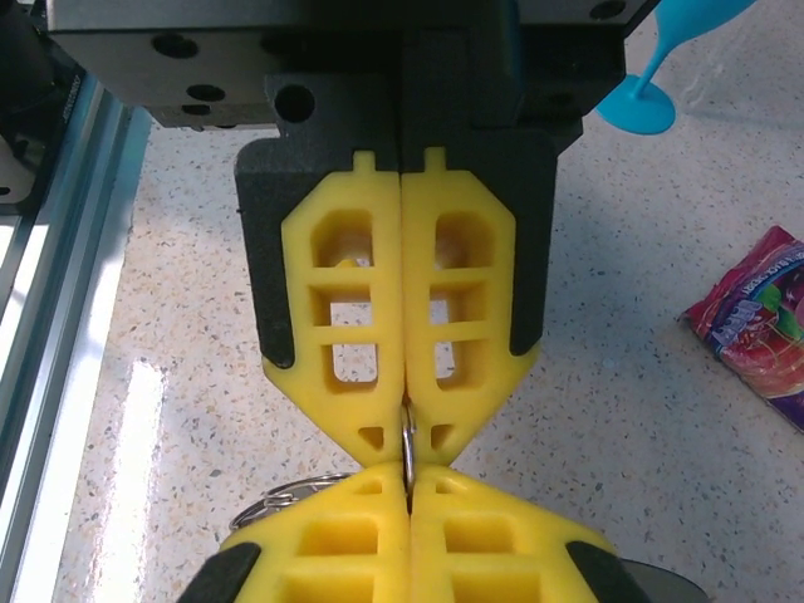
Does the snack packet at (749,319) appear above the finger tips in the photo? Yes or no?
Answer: Yes.
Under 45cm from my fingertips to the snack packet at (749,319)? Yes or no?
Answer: Yes.
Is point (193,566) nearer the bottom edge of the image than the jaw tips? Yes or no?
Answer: Yes.
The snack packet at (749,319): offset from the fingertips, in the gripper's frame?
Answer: Right: 19.8cm, down: 5.9cm and forward: 18.2cm.
